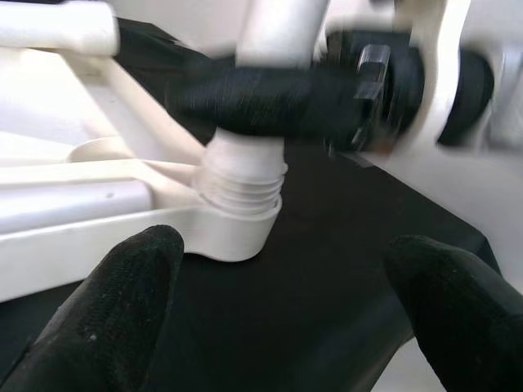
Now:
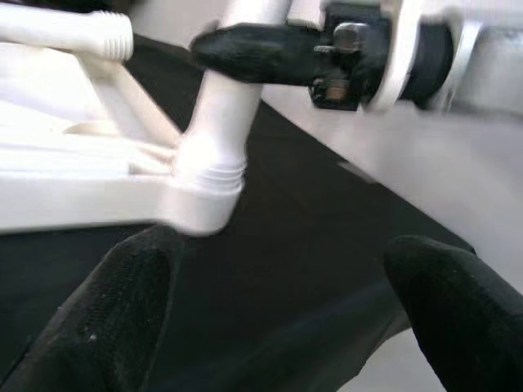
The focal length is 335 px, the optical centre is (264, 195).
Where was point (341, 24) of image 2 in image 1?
moved
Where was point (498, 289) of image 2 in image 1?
on the gripper
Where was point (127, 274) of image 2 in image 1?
on the gripper
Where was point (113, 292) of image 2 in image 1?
on the gripper
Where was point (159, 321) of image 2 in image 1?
on the gripper
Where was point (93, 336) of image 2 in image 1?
on the gripper
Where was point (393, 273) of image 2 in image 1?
on the gripper
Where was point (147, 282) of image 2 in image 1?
on the gripper
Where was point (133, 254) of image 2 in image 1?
on the gripper
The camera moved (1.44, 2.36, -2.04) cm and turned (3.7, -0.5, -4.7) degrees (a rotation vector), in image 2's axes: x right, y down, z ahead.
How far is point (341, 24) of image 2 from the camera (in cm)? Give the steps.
Match in image 1: it moved, so can't triangulate
Depth ~ 16.4 cm
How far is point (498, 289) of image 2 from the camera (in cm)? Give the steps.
Match in image 1: it moves with the camera, so can't triangulate
Depth ~ 6.7 cm
